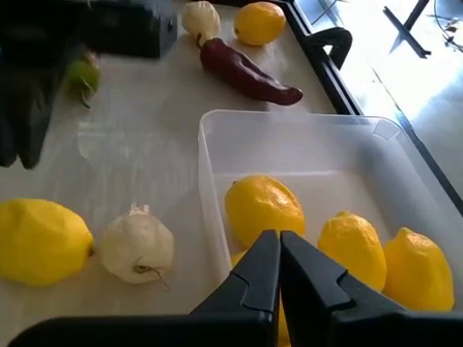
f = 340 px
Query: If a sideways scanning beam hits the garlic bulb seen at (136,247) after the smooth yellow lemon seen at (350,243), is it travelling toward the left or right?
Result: Left
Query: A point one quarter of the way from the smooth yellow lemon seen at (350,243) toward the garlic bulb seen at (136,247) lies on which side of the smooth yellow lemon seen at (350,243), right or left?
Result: Left
